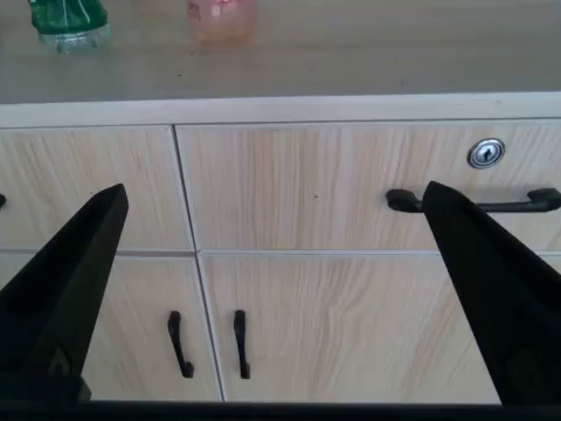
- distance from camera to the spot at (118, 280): 314 mm
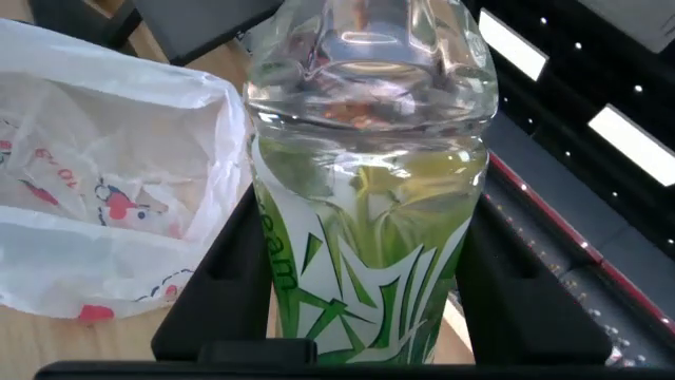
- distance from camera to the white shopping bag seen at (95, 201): 281 mm
